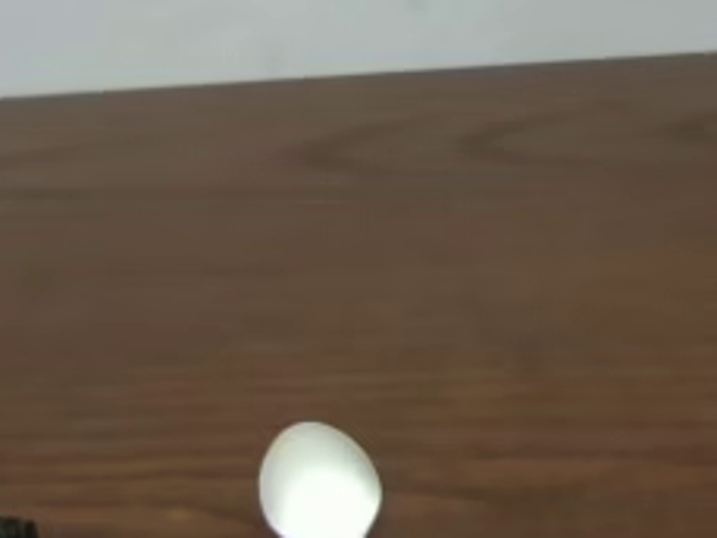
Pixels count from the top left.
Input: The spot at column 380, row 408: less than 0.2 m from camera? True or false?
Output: False
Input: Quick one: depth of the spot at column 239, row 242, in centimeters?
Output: 47.3 cm
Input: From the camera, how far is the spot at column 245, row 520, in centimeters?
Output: 33.4 cm
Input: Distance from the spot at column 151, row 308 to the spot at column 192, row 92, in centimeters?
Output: 21.5 cm
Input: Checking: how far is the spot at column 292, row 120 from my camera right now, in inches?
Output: 22.7 in
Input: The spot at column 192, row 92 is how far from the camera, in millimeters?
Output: 615 mm
